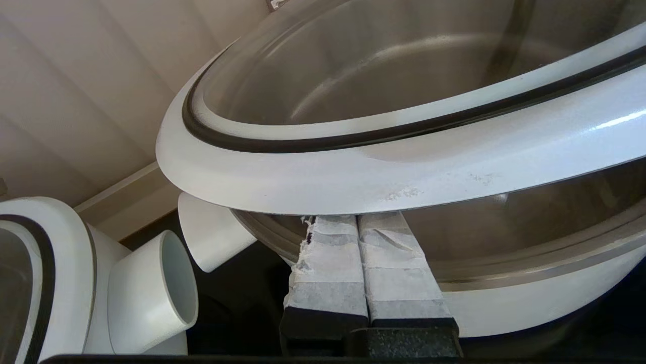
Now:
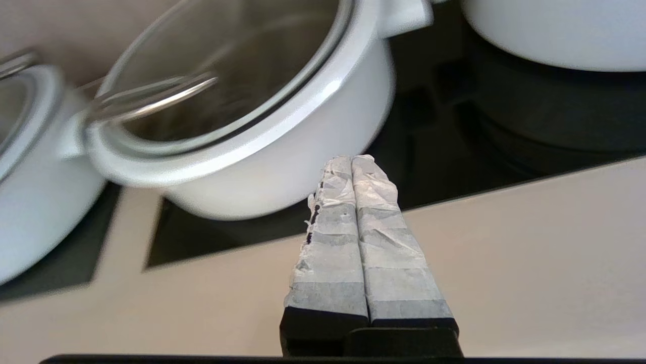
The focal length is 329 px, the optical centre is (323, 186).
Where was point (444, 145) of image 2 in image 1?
out of view
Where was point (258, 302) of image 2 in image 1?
out of view
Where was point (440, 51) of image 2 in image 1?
[249, 287]
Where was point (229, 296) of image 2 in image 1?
out of view
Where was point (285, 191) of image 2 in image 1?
out of view
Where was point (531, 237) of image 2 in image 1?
out of view
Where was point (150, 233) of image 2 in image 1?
out of view
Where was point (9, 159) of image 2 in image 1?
out of view
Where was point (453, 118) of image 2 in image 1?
out of view
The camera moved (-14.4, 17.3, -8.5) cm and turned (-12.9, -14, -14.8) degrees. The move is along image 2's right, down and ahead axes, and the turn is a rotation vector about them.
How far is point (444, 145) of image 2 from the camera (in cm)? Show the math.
Same point in image 1: out of view, so can't triangulate
Estimated depth ≈ 32.3 cm
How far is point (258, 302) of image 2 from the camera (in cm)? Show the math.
Same point in image 1: out of view, so can't triangulate
Estimated depth ≈ 30.8 cm
